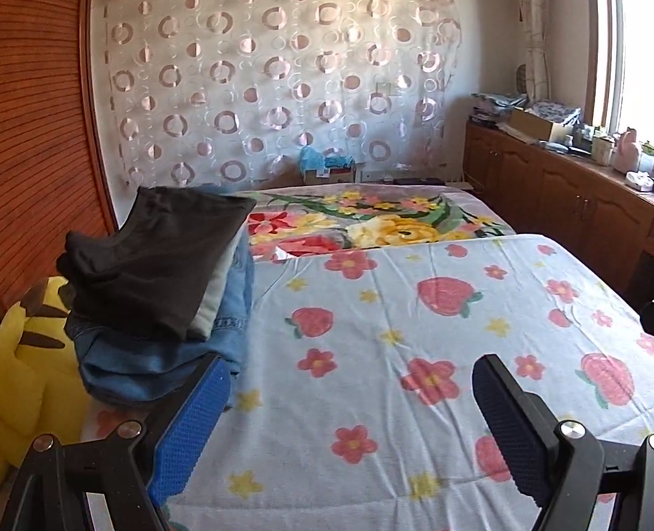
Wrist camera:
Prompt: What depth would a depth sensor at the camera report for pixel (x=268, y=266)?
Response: 44.1 cm, roughly.

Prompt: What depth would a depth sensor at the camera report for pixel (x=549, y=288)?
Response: 38.4 cm, roughly.

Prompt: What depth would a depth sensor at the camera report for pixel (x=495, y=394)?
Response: 8.6 cm, roughly.

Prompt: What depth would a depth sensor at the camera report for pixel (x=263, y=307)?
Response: 37.3 cm, roughly.

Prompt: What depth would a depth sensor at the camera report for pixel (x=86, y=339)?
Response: 21.9 cm, roughly.

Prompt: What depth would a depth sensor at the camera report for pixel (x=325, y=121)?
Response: 190.7 cm, roughly.

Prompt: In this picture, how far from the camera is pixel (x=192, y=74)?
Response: Roughly 162.2 cm from the viewpoint.

